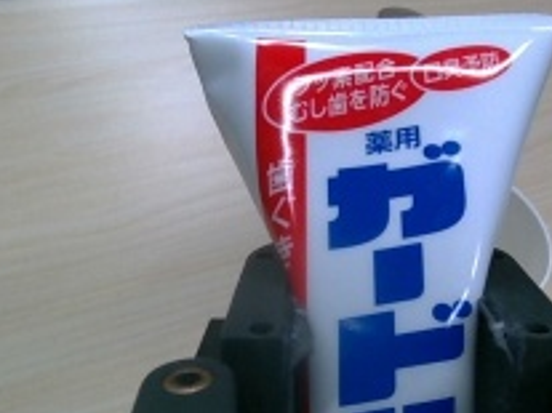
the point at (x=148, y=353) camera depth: 260 millimetres
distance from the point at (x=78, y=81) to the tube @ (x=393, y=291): 346 millimetres
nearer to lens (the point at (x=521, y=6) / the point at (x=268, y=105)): The point at (x=268, y=105)
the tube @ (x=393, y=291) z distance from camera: 82 millimetres
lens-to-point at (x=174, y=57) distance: 415 millimetres
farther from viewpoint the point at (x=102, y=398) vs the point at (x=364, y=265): The point at (x=102, y=398)
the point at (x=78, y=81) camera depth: 384 millimetres
